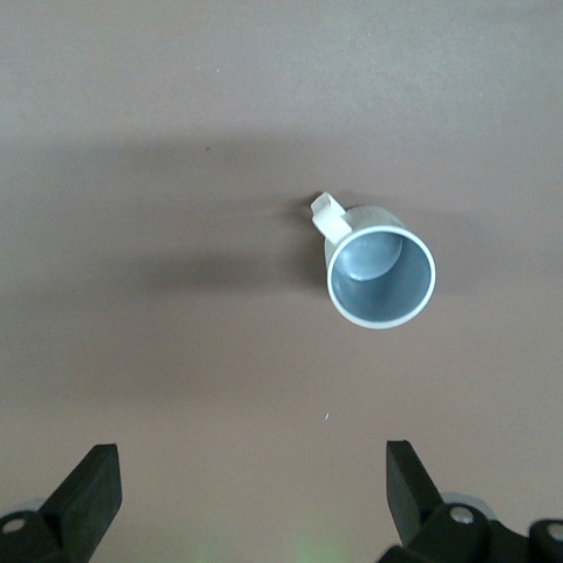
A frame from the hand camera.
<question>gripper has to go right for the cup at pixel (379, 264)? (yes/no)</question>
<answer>yes</answer>
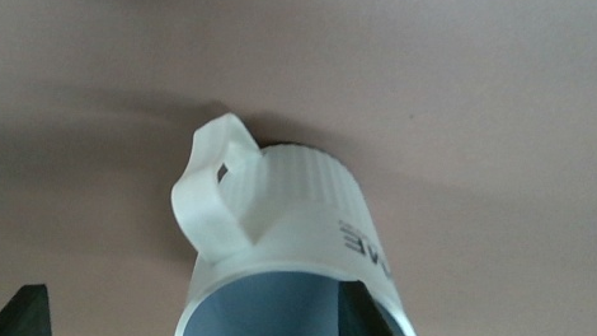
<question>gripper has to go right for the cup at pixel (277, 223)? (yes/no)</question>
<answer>yes</answer>
